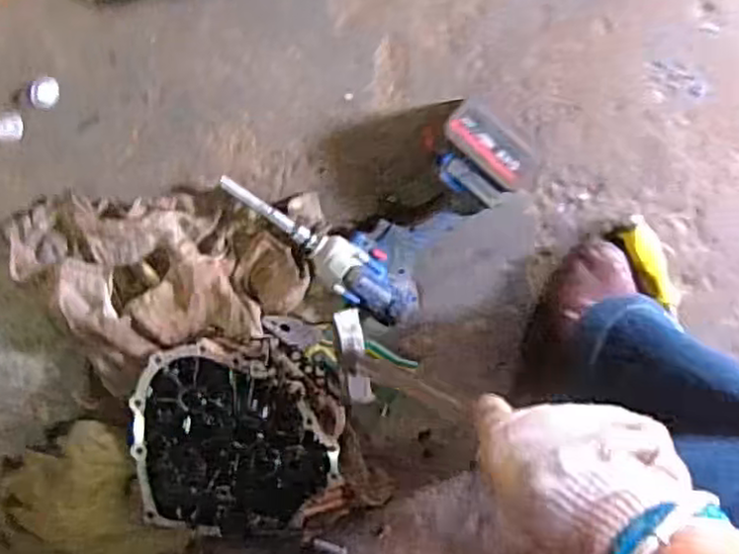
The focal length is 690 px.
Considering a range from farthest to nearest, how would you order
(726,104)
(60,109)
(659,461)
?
(726,104) → (60,109) → (659,461)

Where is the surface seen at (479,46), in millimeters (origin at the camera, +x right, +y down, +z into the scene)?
(116, -258, 794)

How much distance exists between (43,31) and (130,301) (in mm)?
323

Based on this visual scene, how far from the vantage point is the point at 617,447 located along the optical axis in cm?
40.6

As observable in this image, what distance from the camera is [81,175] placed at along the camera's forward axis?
0.743m

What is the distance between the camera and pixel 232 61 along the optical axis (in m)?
0.764

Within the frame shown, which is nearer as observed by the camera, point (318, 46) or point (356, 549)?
point (318, 46)

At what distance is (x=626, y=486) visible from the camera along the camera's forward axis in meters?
0.381

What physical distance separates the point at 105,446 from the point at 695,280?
71.4 cm

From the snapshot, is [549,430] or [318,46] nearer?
[549,430]

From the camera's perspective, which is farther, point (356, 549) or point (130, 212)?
point (356, 549)

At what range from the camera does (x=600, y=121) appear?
844 mm

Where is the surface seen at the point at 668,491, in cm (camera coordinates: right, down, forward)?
(13.9, 10.2, 37.3)

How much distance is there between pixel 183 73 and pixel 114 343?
0.321m

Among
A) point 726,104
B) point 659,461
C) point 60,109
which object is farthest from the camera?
point 726,104

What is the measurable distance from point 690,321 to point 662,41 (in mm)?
322

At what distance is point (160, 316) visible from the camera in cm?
75.9

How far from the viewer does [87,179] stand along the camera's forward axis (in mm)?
745

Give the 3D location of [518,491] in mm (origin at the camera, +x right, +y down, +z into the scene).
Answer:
(79, 120, 419)

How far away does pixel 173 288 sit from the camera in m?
0.764

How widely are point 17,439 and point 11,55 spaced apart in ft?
1.584

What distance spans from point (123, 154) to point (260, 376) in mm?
303

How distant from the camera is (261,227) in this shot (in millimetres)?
783
